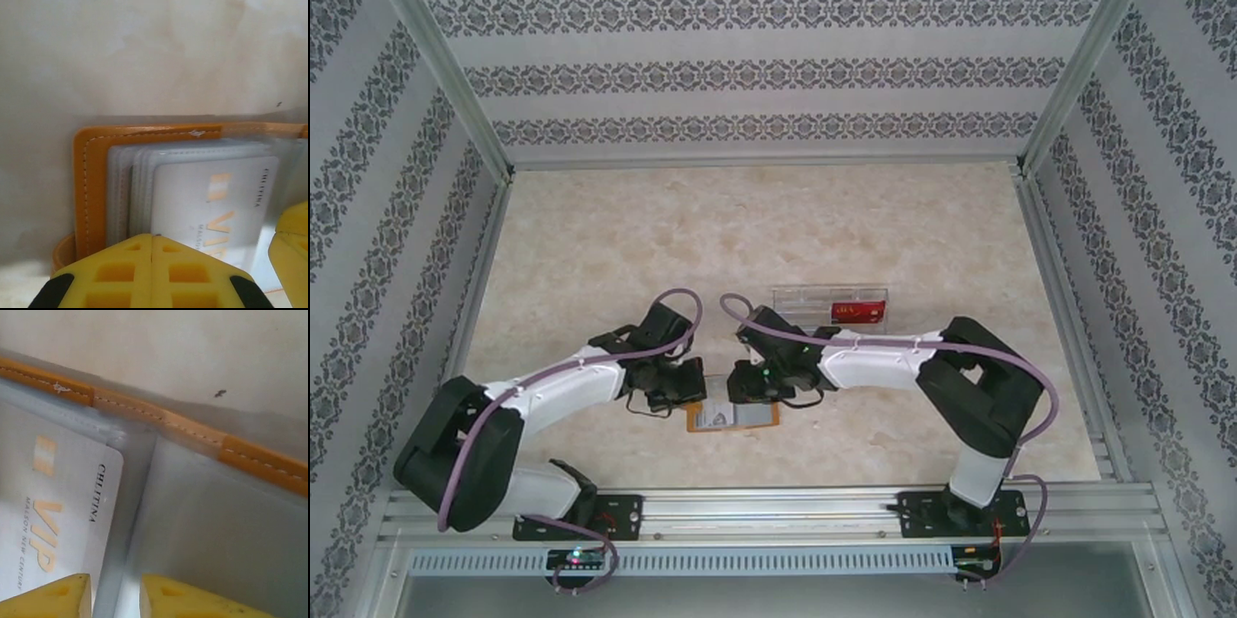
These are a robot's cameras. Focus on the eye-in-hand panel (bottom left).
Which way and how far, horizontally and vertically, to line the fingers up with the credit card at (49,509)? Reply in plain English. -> To point right at the credit card at (49,509), I need to shift 2.1 cm to the left and 1.2 cm up.
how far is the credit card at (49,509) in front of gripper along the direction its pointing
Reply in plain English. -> For the fingertips to be even with the credit card at (49,509), the arm must advance 2.1 cm.
